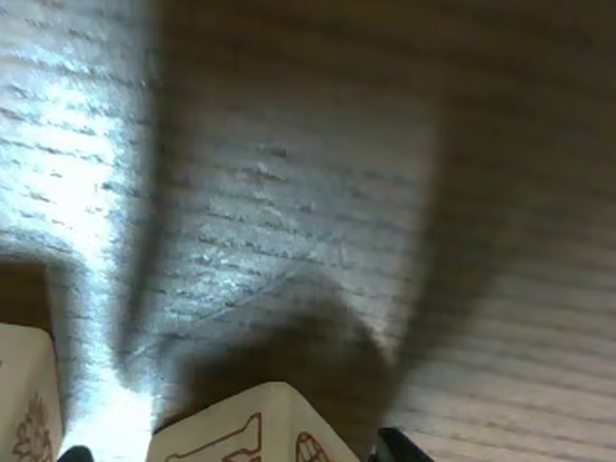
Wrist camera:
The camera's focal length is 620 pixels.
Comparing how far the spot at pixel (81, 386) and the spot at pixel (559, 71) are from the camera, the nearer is the spot at pixel (559, 71).
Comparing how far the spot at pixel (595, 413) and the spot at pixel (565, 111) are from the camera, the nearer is the spot at pixel (565, 111).
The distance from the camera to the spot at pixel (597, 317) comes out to 10.1 cm.
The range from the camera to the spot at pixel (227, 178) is 8.5 cm.
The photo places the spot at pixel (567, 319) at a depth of 10.0 cm.
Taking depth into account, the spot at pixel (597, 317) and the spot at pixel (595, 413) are 2.1 cm apart.
